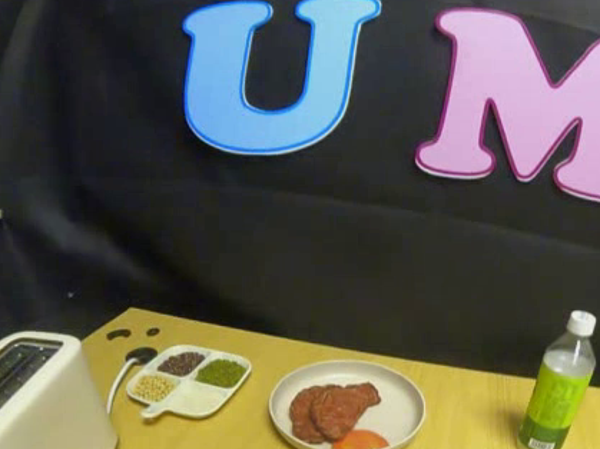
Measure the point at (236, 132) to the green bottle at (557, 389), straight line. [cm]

64.2

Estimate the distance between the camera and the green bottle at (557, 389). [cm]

41.5

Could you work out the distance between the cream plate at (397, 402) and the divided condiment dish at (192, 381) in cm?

29.0

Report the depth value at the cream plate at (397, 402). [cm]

56.7

